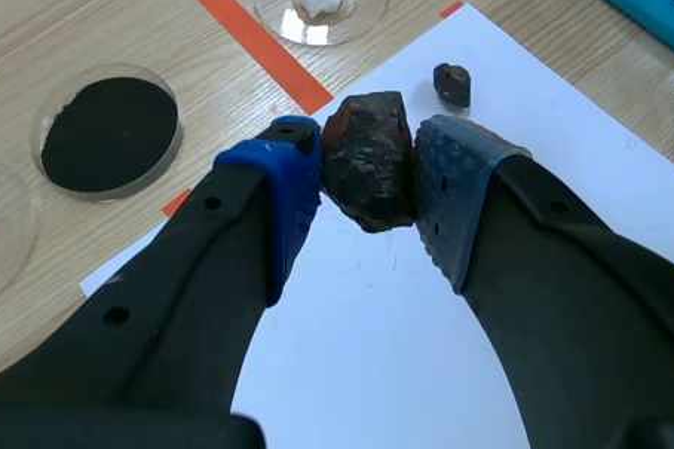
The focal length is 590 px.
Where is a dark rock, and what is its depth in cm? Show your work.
Position in the image: (367, 139)
Opposite edges: (364, 96), (369, 233)
Size in the image = sqrt((369 - 364)^2 + (233 - 96)^2) = 137 px
Physical size: about 3.4 cm
Distance = focal length * physical size / size in the image = 590 * 3.4 / 137 = 14.6 cm
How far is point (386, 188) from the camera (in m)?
0.139
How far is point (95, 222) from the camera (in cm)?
32.7
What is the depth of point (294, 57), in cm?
37.8
